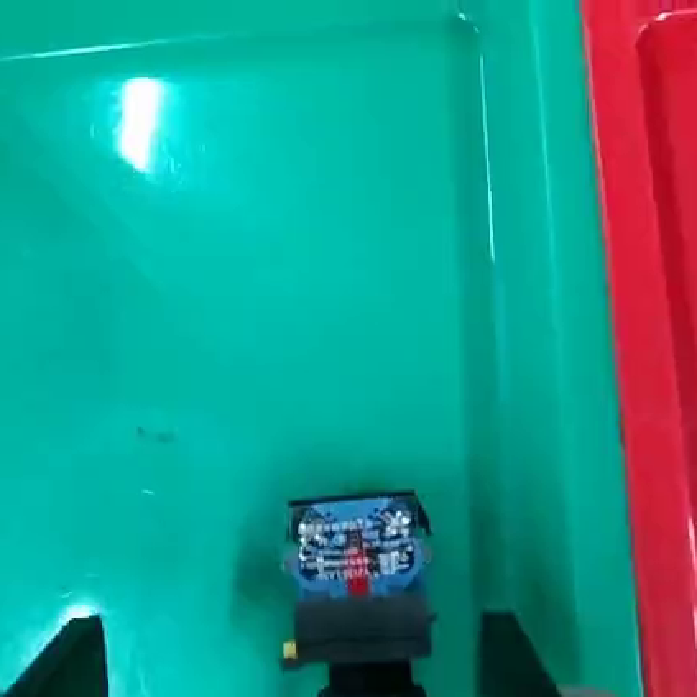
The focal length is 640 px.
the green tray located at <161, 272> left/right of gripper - Left
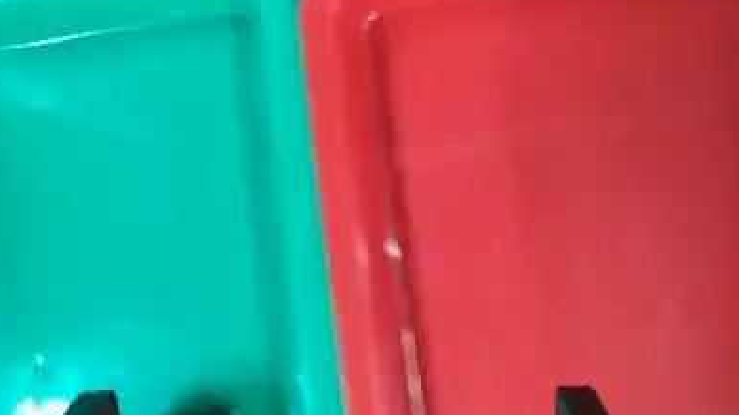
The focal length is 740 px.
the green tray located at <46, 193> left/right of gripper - Left
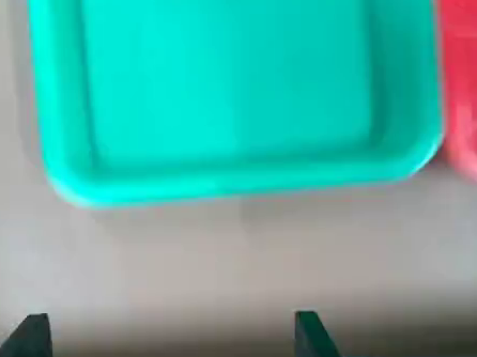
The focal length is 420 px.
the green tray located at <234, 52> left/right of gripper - Right
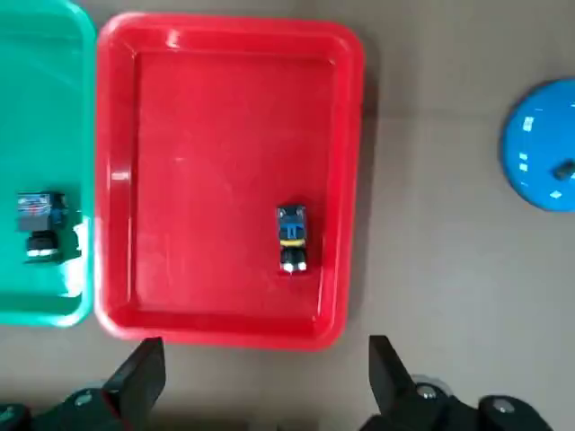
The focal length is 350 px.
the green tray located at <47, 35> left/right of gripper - Left
